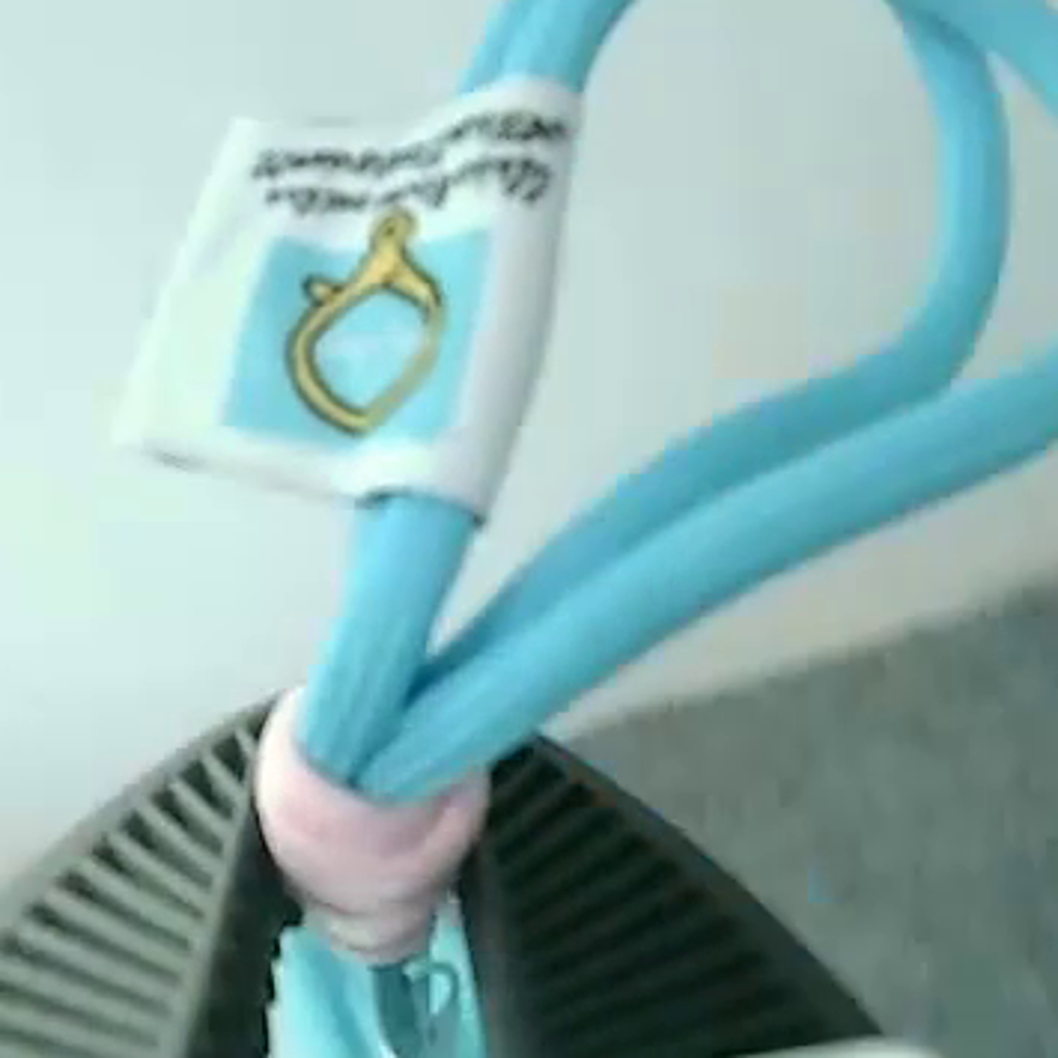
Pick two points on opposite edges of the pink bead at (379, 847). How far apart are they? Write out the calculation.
Actual size ≈ 1.7 cm
Endpoints: (260, 795), (454, 880)
Size in the image = √((454 - 260)² + (880 - 795)²) = 212 px
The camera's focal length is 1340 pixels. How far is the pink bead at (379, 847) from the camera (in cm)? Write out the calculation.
Distance = focal length × actual size / size in the image = 1340 × 1.7 / 212 = 10.7 cm
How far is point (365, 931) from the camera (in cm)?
11.4
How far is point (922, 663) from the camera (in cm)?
47.5
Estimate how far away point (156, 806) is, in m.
0.105
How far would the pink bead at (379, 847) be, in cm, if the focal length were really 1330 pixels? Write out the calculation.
Distance = focal length × actual size / size in the image = 1330 × 1.7 / 212 = 10.7 cm
